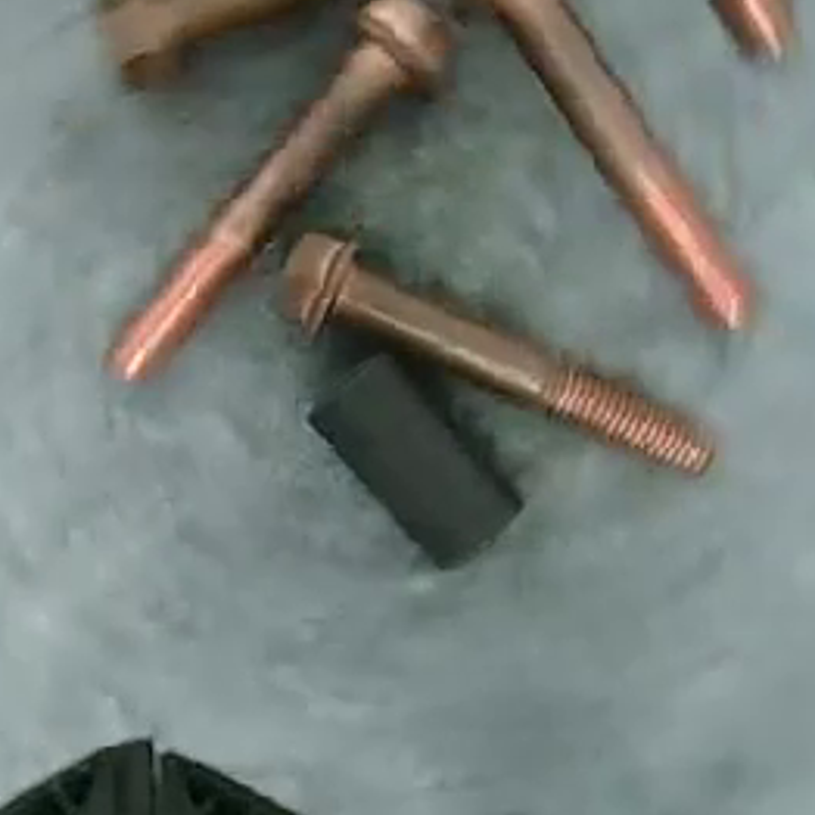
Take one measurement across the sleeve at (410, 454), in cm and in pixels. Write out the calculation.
Actual span ≈ 1.8 cm
Opposite edges: (368, 493), (452, 418)
Apparent span = √((452 − 368)² + (493 − 418)²) = 113 px
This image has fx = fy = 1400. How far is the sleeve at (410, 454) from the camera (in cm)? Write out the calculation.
Depth = focal length × actual span ÷ apparent span = 1400 × 1.8 ÷ 113 = 22.3 cm
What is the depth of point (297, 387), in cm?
23.8
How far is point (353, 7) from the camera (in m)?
0.235
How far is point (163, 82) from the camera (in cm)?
23.7
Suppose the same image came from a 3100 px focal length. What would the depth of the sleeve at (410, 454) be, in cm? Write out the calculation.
Depth = focal length × actual span ÷ apparent span = 3100 × 1.8 ÷ 113 = 49.4 cm
